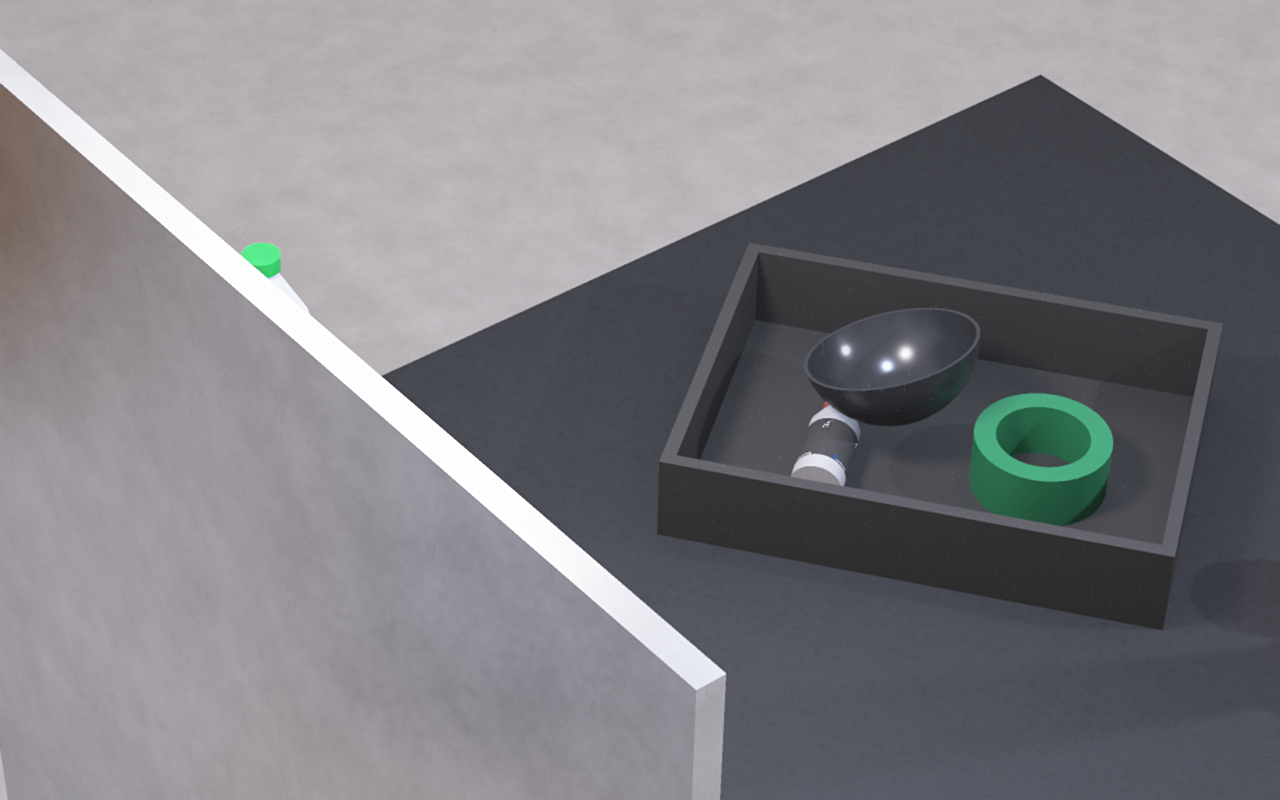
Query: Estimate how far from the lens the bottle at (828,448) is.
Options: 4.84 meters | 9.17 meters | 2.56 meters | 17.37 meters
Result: 2.56 meters
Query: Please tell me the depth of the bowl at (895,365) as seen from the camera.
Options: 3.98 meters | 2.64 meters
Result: 2.64 meters
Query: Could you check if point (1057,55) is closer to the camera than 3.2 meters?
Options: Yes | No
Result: No
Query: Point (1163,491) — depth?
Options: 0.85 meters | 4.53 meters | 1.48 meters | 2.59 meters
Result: 2.59 meters
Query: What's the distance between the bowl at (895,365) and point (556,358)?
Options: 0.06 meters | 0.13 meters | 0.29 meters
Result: 0.29 meters
